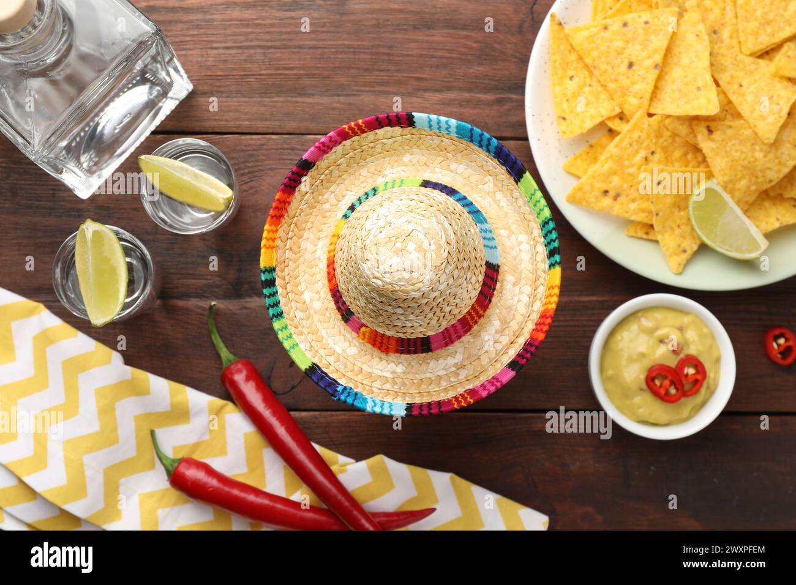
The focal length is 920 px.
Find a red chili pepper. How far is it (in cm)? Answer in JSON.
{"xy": [262, 500], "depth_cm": 46.4}
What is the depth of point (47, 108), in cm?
44.8
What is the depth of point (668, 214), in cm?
44.6
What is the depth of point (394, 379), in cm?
41.1
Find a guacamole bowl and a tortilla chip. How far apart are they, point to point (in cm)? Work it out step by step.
Guacamole bowl: pixel (710, 394), depth ≈ 46.0 cm
Tortilla chip: pixel (574, 87), depth ≈ 45.0 cm
Difference across the image ≈ 16.6 cm
Depth difference = 46.0 - 45.0 = 1.0 cm
Distance = sqrt(difference across the image^2 + depth difference^2) = sqrt(16.6^2 + 1.0^2) = 16.6 cm
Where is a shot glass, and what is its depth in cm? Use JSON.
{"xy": [135, 278], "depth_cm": 47.9}
